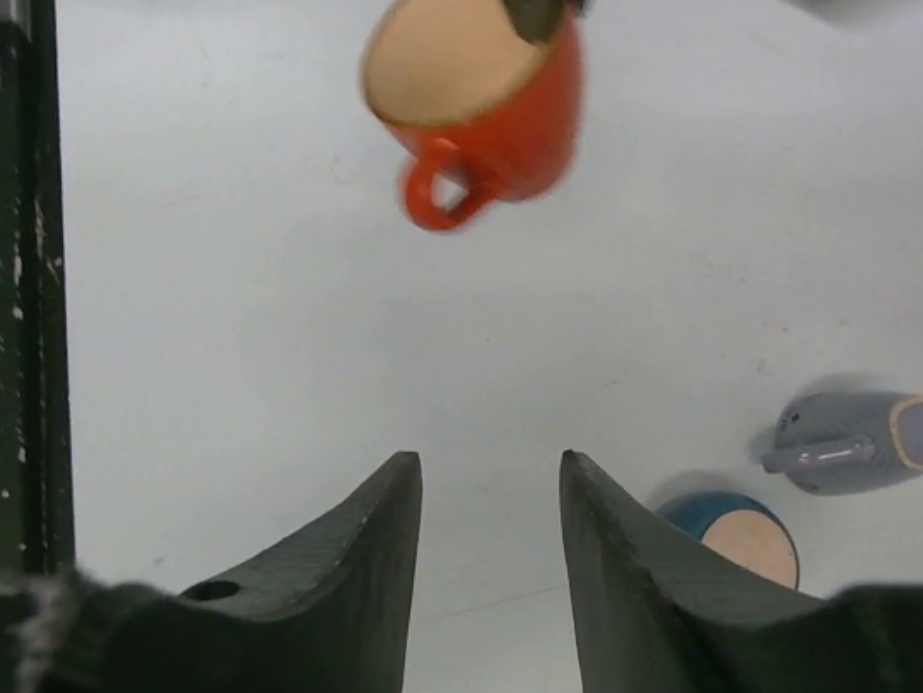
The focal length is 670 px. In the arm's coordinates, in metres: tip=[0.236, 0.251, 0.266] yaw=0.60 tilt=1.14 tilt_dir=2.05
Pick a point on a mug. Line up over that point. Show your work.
Mug: pixel (496, 117)
Where the gripper would land: (386, 519)
Gap right in the picture ≈ 0.004 m
Gap up in the picture ≈ 0.096 m
Picture right, in the arm's axes = (cos(yaw), sin(yaw)) = (cos(0.60), sin(0.60)) = (0.825, 0.565)
Picture up, in the arm's axes = (-sin(yaw), cos(yaw)) = (-0.565, 0.825)
Move = gap right × picture right + gap up × picture up = 0.004 × (0.825, 0.565) + 0.096 × (-0.565, 0.825) = (-0.051, 0.081) m
Target = tip + move = (0.236, 0.251) + (-0.051, 0.081) = (0.185, 0.332) m
Distance to move = √((-0.051)² + 0.081²) = 0.096 m
Lined up before the move (within 0.02 m)? 0.096 ≥ 0.02, so no
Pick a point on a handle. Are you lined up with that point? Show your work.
Handle: pixel (857, 447)
Where the gripper would land: (386, 519)
Gap right in the picture ≈ 0.261 m
Gap up in the picture ≈ 0.040 m
Picture right, in the arm's axes = (cos(yaw), sin(yaw)) = (cos(0.60), sin(0.60)) = (0.825, 0.565)
Picture up, in the arm's axes = (-sin(yaw), cos(yaw)) = (-0.565, 0.825)
Move = gap right × picture right + gap up × picture up = 0.261 × (0.825, 0.565) + 0.040 × (-0.565, 0.825) = (0.193, 0.180) m
Target = tip + move = (0.236, 0.251) + (0.193, 0.180) = (0.429, 0.431) m
Distance to move = √(0.193² + 0.180²) = 0.264 m
Lined up (within 0.02 m)? 0.264 ≥ 0.02, so no
